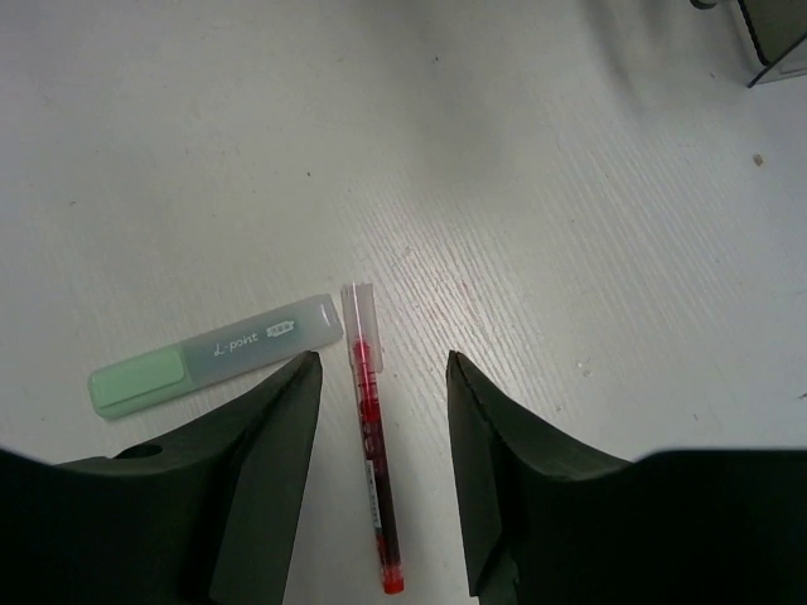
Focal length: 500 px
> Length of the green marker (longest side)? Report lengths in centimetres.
12.1
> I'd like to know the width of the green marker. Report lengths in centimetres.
2.3
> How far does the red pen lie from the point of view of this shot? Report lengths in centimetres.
24.5
